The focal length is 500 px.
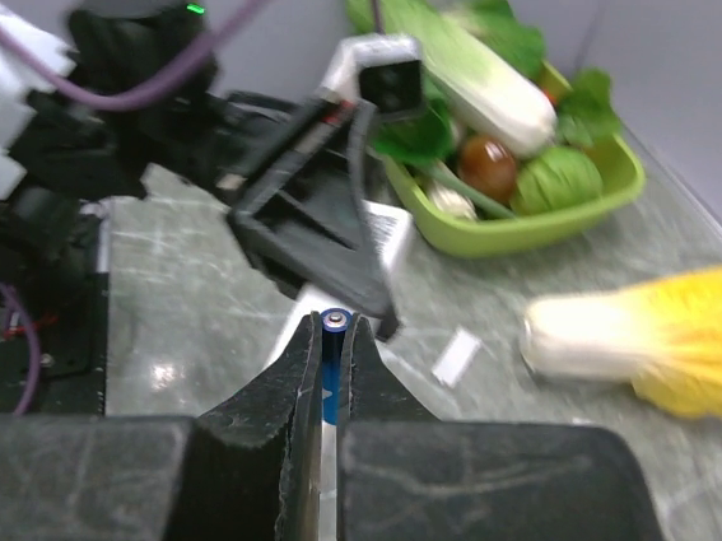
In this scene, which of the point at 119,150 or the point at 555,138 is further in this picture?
the point at 555,138

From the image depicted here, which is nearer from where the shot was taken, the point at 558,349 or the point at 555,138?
the point at 558,349

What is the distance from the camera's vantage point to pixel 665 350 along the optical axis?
0.430m

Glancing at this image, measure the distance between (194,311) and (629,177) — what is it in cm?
50.2

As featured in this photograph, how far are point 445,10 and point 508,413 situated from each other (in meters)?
0.541

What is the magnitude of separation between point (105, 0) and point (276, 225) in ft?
0.472

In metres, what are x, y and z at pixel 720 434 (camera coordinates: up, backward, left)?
(-0.153, -0.469, -0.335)

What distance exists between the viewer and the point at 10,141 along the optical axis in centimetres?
30.0

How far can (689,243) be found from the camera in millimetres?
615

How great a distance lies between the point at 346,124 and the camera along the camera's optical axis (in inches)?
10.51

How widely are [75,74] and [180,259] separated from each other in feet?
0.923

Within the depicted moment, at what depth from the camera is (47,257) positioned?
41.2cm

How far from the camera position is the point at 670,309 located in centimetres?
44.0

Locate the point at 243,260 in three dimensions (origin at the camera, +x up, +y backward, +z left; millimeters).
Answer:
(11, -553, 130)

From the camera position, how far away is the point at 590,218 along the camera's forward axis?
1.761 feet

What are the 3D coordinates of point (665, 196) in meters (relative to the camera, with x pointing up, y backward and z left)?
(0.098, -0.665, -0.404)

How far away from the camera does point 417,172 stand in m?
0.535

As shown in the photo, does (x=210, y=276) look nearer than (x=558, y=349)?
No

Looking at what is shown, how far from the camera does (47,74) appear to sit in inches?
10.68

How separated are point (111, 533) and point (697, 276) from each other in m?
0.548

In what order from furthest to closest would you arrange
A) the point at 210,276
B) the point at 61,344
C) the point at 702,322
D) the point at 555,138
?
the point at 555,138 > the point at 210,276 > the point at 61,344 > the point at 702,322

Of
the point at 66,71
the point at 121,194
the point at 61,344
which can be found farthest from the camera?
the point at 61,344

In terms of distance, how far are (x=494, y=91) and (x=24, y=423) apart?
1.834ft
